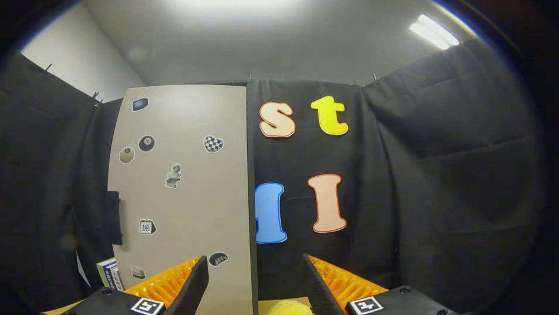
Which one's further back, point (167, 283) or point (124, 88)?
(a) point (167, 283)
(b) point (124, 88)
(b)
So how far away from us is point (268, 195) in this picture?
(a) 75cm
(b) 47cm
(a)
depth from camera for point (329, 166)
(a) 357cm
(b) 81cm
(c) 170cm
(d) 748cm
(b)
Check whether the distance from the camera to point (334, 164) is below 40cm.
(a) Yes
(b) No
(b)
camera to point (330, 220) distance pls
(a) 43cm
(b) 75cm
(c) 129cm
(b)
